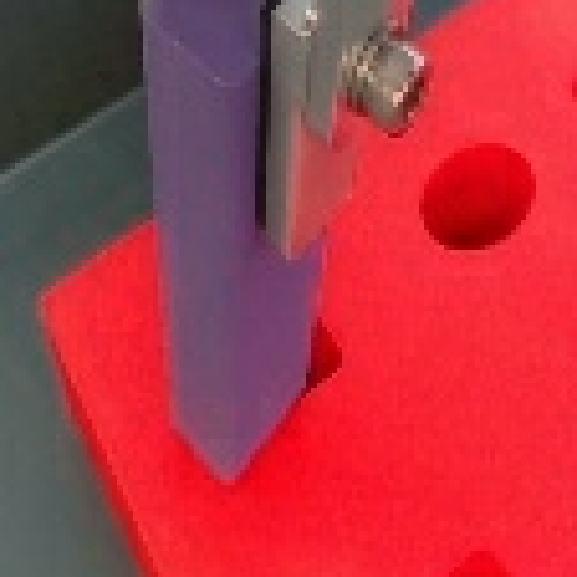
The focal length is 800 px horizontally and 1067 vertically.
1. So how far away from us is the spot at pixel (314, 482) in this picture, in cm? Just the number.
20.0
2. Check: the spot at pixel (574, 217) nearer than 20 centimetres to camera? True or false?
false
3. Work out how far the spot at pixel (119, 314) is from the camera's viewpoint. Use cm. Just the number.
22.0
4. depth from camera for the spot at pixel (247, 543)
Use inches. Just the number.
7.6
